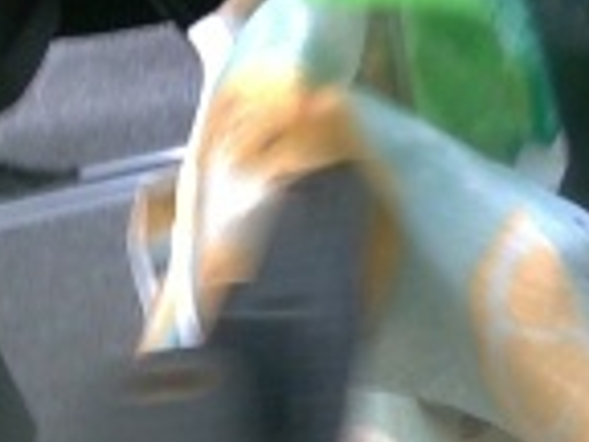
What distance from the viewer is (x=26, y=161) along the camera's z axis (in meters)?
1.54

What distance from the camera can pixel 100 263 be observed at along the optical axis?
1.32m

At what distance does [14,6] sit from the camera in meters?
0.30

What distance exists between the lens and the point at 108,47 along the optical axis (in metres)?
1.72

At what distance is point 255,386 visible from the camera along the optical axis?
74 millimetres
